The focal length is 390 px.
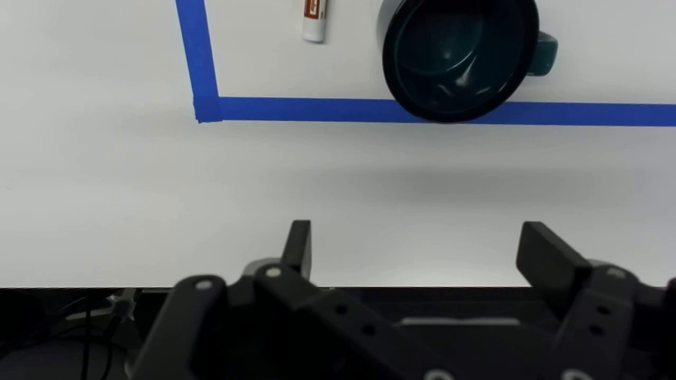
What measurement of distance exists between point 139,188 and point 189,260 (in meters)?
0.113

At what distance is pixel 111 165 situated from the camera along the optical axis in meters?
0.406

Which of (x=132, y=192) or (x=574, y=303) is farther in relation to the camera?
(x=132, y=192)

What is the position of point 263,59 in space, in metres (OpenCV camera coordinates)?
(-0.068, -0.119, 0.348)

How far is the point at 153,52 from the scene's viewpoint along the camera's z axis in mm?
344

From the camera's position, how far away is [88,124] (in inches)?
15.00

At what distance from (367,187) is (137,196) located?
10.00 inches

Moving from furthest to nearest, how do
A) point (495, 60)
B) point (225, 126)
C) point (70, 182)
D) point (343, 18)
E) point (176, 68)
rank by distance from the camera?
point (70, 182) > point (225, 126) > point (176, 68) > point (343, 18) > point (495, 60)

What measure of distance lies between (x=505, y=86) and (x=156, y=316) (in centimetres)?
74.9

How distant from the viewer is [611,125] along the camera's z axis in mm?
390

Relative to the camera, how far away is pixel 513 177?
42.2 centimetres

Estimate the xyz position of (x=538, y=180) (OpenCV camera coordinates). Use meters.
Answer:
(0.217, -0.012, 0.424)

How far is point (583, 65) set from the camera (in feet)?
1.166

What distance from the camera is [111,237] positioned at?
0.459 metres

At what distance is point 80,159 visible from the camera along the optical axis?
402mm

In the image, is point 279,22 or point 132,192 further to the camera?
point 132,192

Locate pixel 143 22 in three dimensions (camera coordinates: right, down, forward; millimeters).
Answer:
(-167, -144, 330)

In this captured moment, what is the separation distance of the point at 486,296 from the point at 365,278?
16.7cm

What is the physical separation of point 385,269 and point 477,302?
0.463 feet

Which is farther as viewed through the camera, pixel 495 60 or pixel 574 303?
pixel 495 60

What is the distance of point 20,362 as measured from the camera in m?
0.839

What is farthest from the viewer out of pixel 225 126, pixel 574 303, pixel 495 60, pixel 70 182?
pixel 70 182

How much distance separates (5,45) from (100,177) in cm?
14.0
